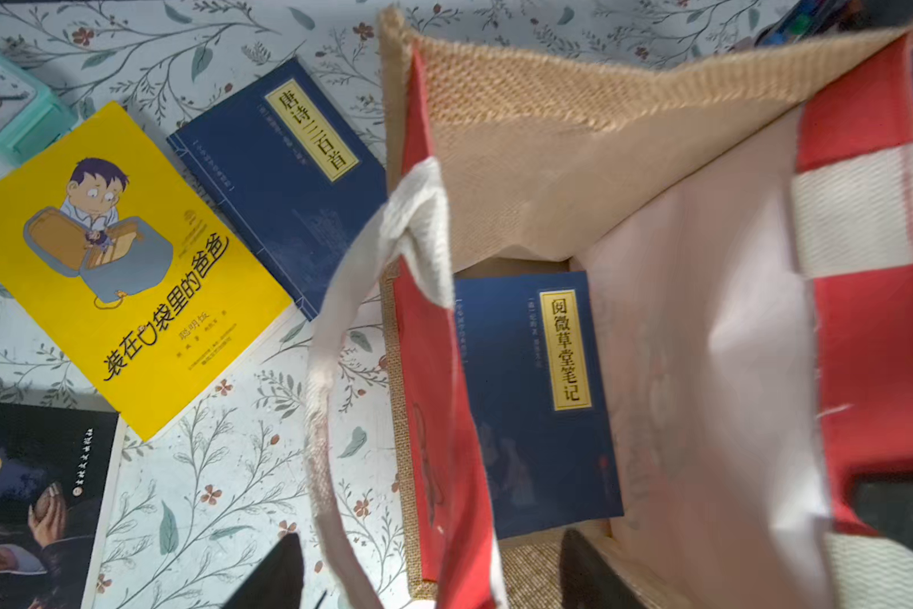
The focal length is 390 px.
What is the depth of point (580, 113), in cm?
13.6
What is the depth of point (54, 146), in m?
0.295
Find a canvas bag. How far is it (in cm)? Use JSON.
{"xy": [503, 107], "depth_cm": 12.8}
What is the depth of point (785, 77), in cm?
13.4
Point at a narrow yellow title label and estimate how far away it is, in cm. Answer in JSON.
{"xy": [560, 302], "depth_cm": 30.6}
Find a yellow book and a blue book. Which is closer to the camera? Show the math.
Yellow book: at (151, 295), depth: about 29.2 cm
Blue book: at (293, 179), depth: about 32.8 cm
Compare the depths: 29.2 < 32.8
Answer: yellow book
